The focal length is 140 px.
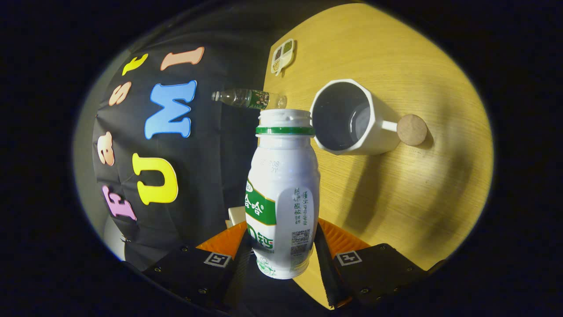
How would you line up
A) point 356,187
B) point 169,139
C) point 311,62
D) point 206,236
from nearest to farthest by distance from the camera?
point 356,187
point 311,62
point 169,139
point 206,236

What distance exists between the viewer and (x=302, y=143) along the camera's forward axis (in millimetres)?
86

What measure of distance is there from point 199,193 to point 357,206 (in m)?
0.72

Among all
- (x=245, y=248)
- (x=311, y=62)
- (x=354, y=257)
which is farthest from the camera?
(x=311, y=62)

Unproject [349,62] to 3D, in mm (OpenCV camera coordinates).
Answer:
(125, -218, 185)

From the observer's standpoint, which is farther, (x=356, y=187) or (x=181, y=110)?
(x=181, y=110)

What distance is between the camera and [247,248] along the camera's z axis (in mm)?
93

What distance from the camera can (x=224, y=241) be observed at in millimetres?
85

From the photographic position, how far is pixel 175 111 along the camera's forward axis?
51.5cm

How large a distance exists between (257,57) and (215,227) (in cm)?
122.5

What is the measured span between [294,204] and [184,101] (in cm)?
79.2

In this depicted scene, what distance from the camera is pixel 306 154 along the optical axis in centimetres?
8.7

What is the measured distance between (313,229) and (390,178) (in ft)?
0.47

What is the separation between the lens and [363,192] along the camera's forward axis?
0.19 m

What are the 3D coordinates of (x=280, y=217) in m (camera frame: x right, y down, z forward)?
(-0.003, 0.041, 0.082)

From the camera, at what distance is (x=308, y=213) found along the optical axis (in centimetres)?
8.7

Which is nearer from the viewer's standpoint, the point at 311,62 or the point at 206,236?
the point at 311,62

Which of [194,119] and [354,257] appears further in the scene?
[194,119]

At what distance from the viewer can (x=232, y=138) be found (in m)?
0.68

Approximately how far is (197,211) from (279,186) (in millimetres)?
791

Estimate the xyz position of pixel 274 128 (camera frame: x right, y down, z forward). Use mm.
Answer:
(-6, -21, 81)

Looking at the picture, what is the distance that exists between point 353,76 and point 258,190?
264mm

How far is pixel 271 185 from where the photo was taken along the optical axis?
0.08 m
